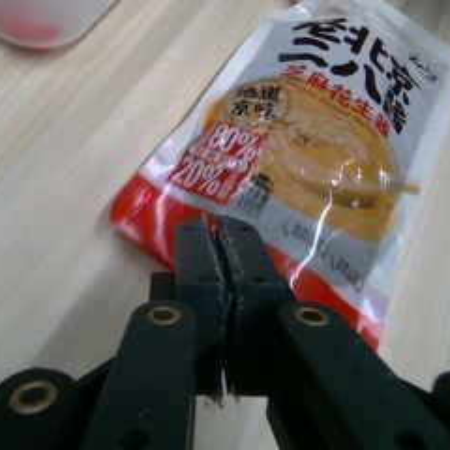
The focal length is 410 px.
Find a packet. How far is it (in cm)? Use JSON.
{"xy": [299, 152], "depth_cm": 13.6}
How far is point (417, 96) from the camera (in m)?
0.18
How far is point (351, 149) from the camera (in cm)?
14.0
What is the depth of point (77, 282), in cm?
12.7
